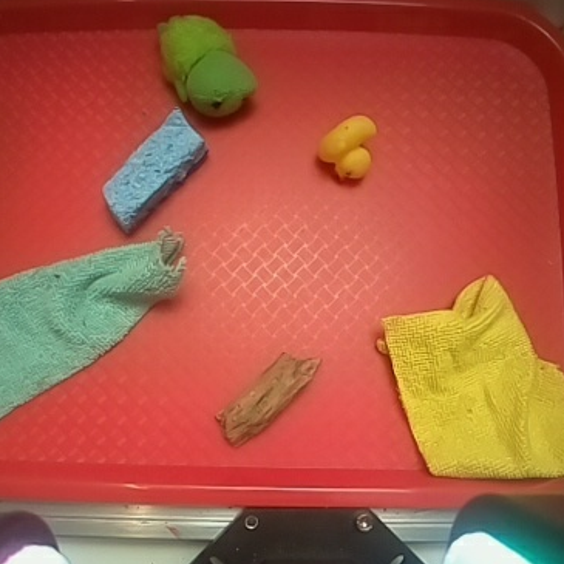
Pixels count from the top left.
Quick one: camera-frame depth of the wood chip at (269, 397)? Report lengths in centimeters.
28.4

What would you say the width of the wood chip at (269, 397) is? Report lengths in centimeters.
2.3

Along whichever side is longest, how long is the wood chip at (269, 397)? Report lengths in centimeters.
6.5

